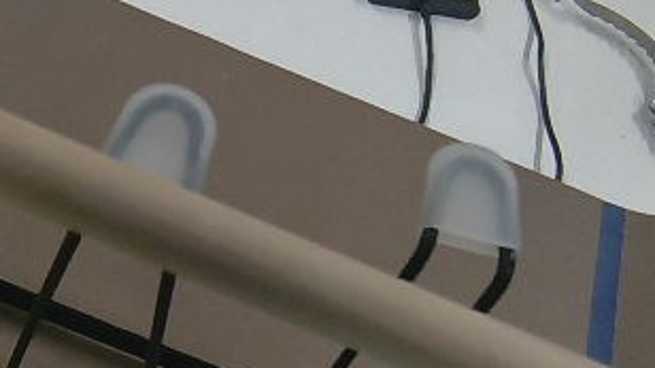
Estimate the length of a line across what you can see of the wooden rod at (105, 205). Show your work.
Physical span ≈ 1.2 cm
Edges: (93, 235), (122, 167)
Span in the image = √((122 - 93)² + (235 - 167)²) = 74 px
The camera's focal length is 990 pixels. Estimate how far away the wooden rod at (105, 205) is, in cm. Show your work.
Depth = focal length × physical span / span in the image = 990 × 1.2 / 74 = 16.1 cm
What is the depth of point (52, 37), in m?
0.41
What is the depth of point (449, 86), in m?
0.60
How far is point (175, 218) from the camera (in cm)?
15.9
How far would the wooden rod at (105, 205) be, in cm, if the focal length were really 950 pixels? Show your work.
Depth = focal length × physical span / span in the image = 950 × 1.2 / 74 = 15.4 cm
